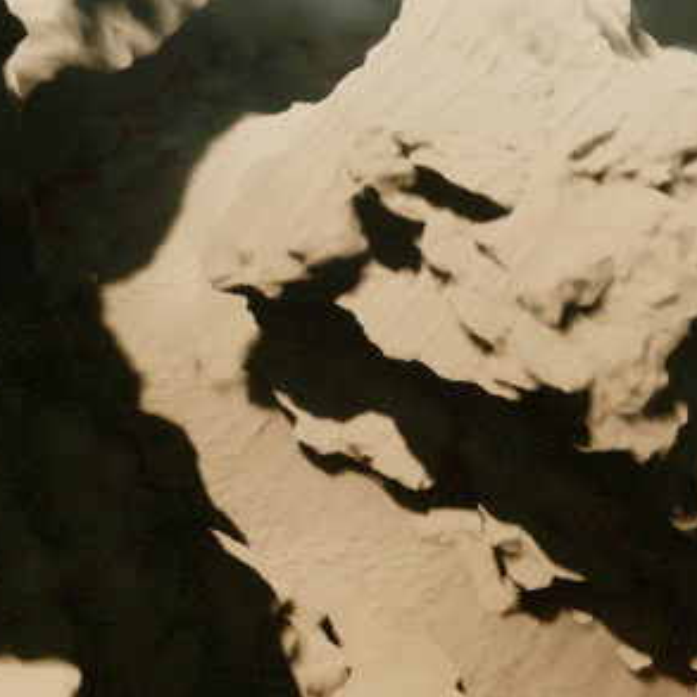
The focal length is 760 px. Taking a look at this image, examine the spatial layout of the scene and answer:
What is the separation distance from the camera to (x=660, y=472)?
54.0 feet

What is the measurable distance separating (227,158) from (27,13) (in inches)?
318

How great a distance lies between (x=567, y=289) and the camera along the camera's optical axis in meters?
17.2

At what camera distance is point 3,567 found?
9727mm

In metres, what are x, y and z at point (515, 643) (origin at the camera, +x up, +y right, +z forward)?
(-6.58, 3.69, 16.34)

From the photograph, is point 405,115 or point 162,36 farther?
point 162,36

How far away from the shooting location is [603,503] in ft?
58.0

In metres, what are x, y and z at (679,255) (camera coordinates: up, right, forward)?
(2.05, 7.61, 17.82)

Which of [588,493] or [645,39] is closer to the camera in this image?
[588,493]

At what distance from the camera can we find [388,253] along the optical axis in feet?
64.7

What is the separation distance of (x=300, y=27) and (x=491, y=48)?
17.0m

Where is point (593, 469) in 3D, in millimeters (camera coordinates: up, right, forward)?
(-2693, 5310, 16346)

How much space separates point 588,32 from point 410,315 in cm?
947

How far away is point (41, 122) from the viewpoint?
2587 centimetres

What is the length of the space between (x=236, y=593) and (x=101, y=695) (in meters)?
3.53

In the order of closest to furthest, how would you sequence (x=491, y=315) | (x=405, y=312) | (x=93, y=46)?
(x=491, y=315) < (x=405, y=312) < (x=93, y=46)

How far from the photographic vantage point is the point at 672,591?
16.6 meters

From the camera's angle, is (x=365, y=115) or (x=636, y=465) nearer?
(x=636, y=465)

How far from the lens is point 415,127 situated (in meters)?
19.7

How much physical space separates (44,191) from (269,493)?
15.0 meters

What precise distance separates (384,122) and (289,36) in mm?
18723

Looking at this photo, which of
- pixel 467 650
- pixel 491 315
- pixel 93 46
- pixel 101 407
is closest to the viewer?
pixel 101 407

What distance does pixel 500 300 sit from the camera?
17.5 m
